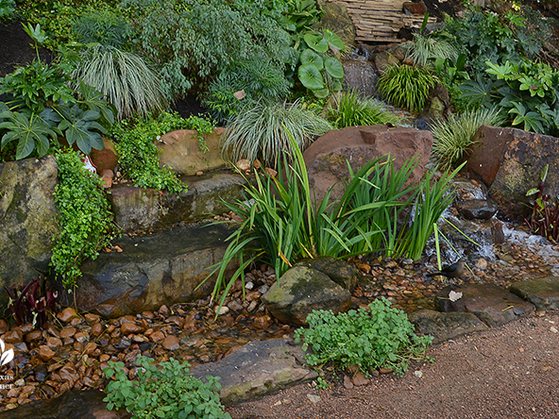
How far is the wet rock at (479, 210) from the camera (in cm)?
437.9
